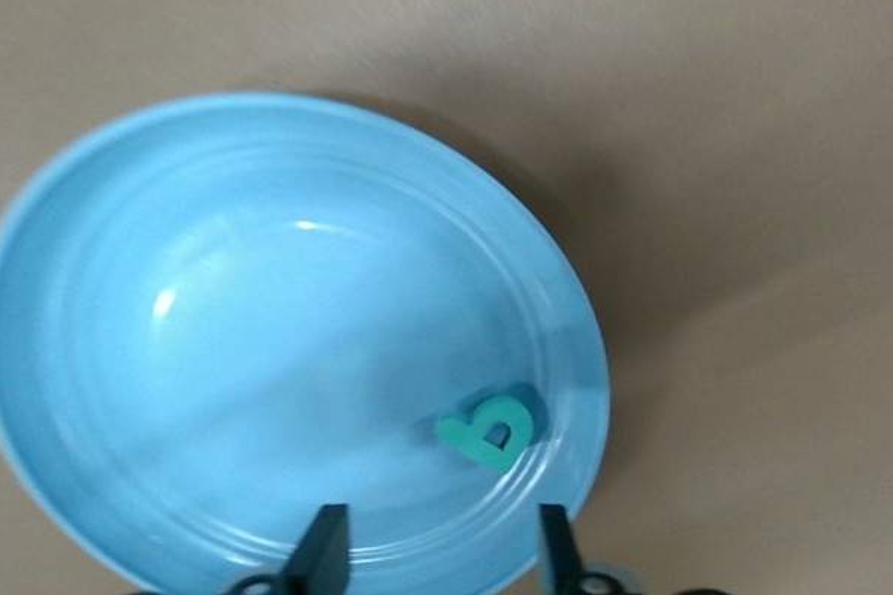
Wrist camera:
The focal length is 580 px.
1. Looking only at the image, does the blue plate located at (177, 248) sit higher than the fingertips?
yes
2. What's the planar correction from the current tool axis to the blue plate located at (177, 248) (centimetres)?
8 centimetres left, 8 centimetres up
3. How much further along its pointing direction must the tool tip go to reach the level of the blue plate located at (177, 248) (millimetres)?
22 millimetres
